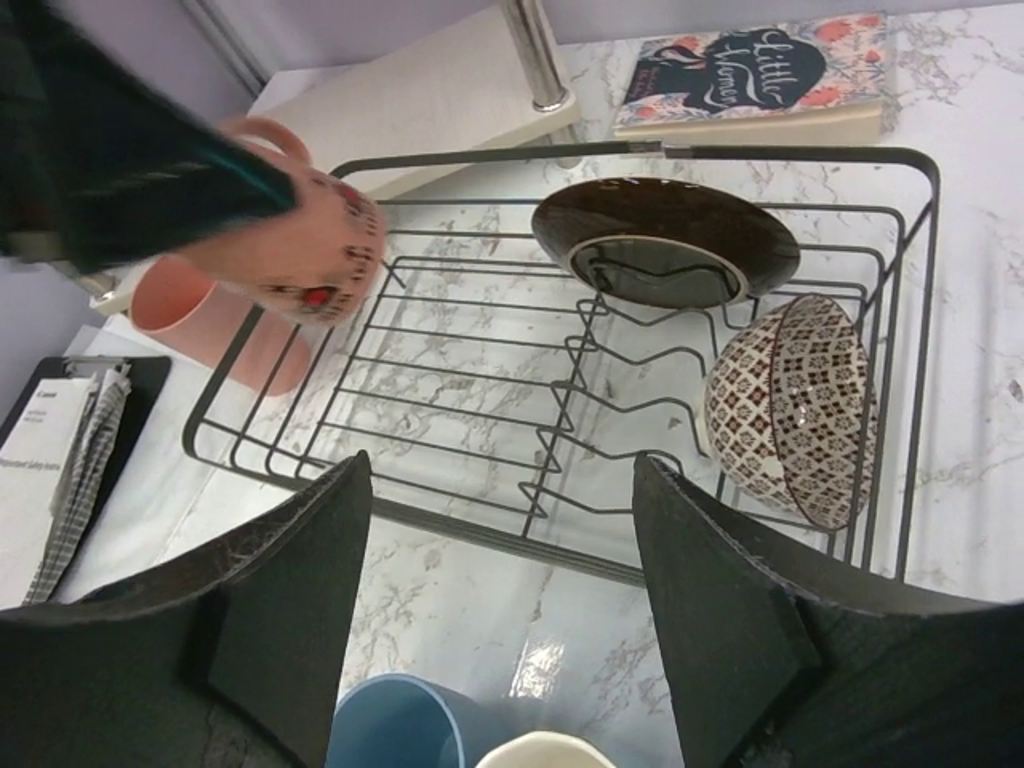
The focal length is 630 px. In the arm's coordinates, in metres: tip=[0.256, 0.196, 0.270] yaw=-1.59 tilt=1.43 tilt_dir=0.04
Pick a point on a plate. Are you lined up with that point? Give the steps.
Plate: at (664, 240)
Spot straight below the gripper: (661, 644)
Offset right in the image ≈ 0.044 m
Offset up in the image ≈ 0.179 m
Image right, in the arm's axes = (cos(yaw), sin(yaw)) = (cos(-1.59), sin(-1.59)) = (-0.019, -1.000)
Image up, in the arm's axes = (-sin(yaw), cos(yaw)) = (1.000, -0.019)
Move = offset right * image right + offset up * image up = 0.044 * (-0.019, -1.000) + 0.179 * (1.000, -0.019) = (0.178, -0.047) m
Goal = tip + move = (0.256, 0.196) + (0.178, -0.047) = (0.434, 0.149) m
Length of the move = sqrt(0.178^2 + (-0.047)^2) = 0.184 m
Lined up (within 0.02 m)? 0.184 >= 0.02, so no
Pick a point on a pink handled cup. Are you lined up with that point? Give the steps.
Pink handled cup: at (311, 258)
Spot straight below the gripper: (661, 644)
Offset right in the image ≈ -0.093 m
Offset up in the image ≈ 0.120 m
Image right, in the arm's axes = (cos(yaw), sin(yaw)) = (cos(-1.59), sin(-1.59)) = (-0.019, -1.000)
Image up, in the arm's axes = (-sin(yaw), cos(yaw)) = (1.000, -0.019)
Move = offset right * image right + offset up * image up = -0.093 * (-0.019, -1.000) + 0.120 * (1.000, -0.019) = (0.122, 0.091) m
Goal = tip + move = (0.256, 0.196) + (0.122, 0.091) = (0.378, 0.287) m
Length of the move = sqrt(0.122^2 + 0.091^2) = 0.152 m
Lined up (within 0.02 m)? 0.152 >= 0.02, so no
